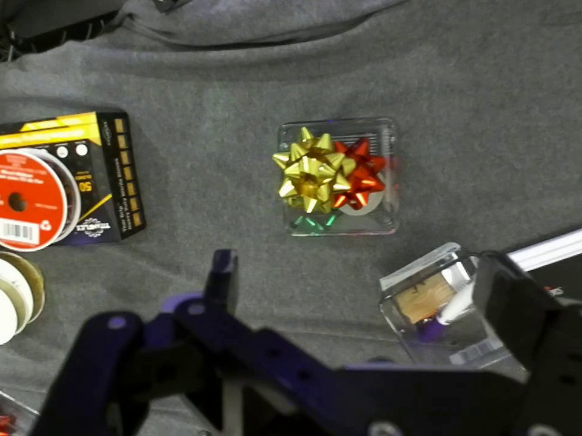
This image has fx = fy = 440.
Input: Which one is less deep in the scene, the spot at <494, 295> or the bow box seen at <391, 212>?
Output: Looks like the spot at <494, 295>.
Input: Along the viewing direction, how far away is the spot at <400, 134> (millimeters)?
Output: About 450 mm.
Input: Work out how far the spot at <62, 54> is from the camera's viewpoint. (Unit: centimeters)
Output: It's 47.7 cm away.
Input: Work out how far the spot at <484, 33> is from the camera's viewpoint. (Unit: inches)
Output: 16.5 in or so.
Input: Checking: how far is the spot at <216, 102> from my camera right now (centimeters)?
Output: Roughly 46.7 cm from the viewpoint.
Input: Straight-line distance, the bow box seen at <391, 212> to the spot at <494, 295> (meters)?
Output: Straight line: 0.319 m.
